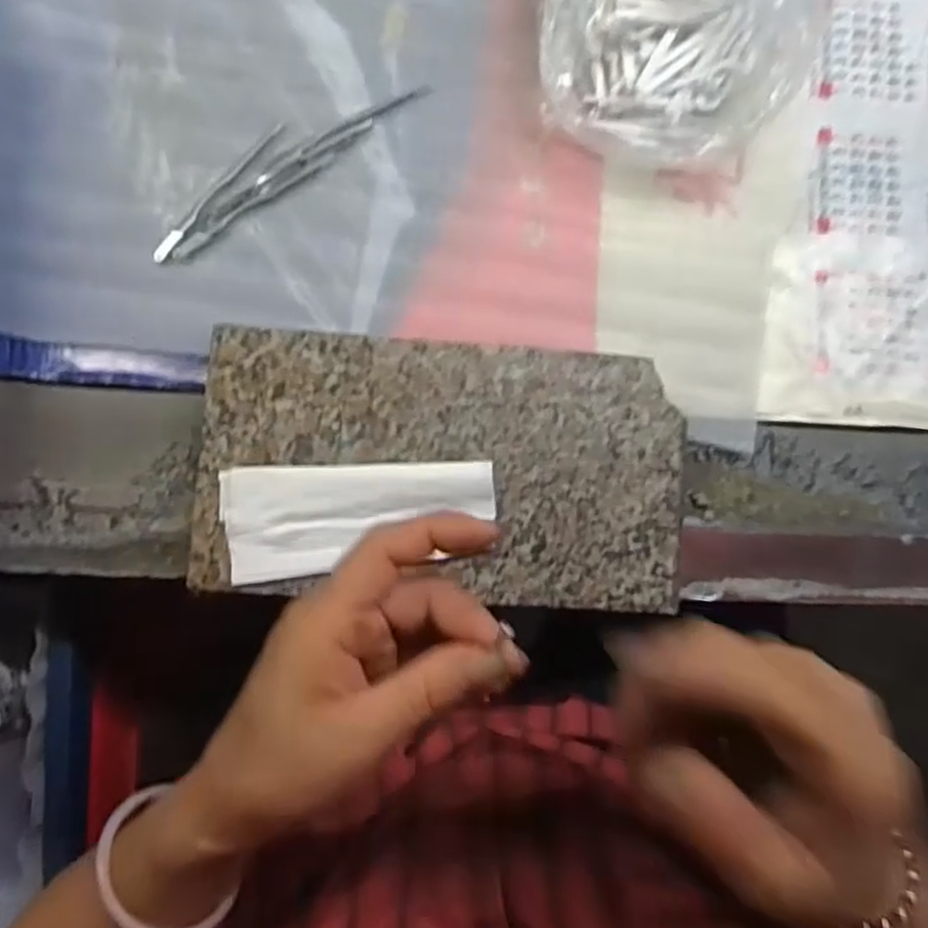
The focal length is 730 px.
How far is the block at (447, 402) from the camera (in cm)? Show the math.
Edge pixels: (199, 458), (683, 489)
Actual span ≈ 25.5 cm
Span in the image = √((683 - 199)² + (489 - 458)²) = 485 px
Distance from the camera = focal length × actual span / span in the image = 730 × 25.5 / 485 = 38.4 cm
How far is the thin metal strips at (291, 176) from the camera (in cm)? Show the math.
Edge pixels: (156, 264), (424, 86)
Actual span ≈ 17.7 cm
Span in the image = √((424 - 156)² + (264 - 86)²) = 322 px
Distance from the camera = focal length × actual span / span in the image = 730 × 17.7 / 322 = 40.1 cm
